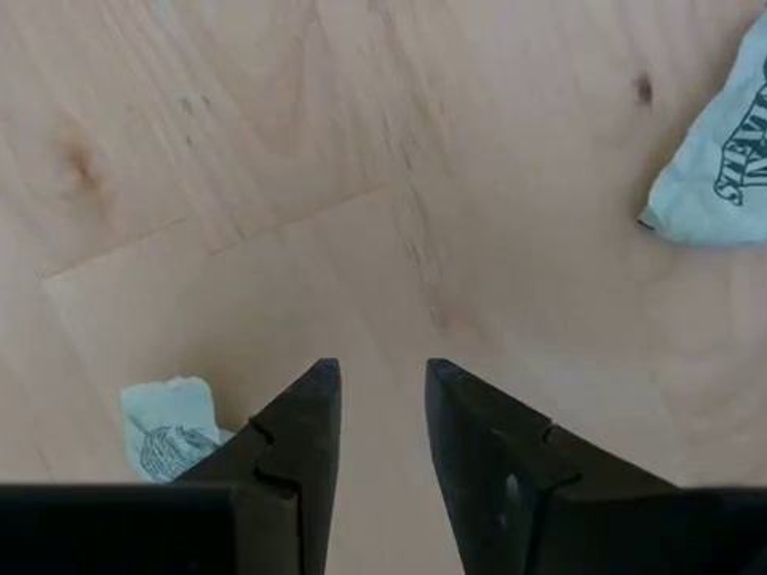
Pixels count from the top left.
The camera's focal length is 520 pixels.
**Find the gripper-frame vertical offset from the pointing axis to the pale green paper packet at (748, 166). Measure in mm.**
41 mm up

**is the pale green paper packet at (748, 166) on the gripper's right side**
Yes

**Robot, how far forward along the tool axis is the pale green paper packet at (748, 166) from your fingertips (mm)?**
29 mm

